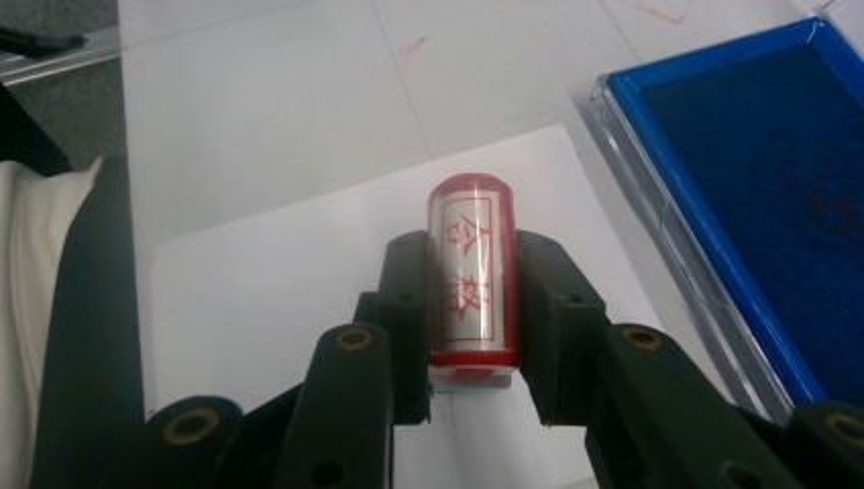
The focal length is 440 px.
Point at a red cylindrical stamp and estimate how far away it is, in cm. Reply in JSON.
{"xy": [471, 229], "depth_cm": 9.6}
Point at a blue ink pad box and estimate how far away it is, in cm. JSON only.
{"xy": [730, 121], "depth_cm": 14.4}
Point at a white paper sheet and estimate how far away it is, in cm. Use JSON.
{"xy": [259, 280], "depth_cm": 14.1}
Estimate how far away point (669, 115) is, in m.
0.146
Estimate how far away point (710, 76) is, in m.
0.151
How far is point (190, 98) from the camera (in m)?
0.174
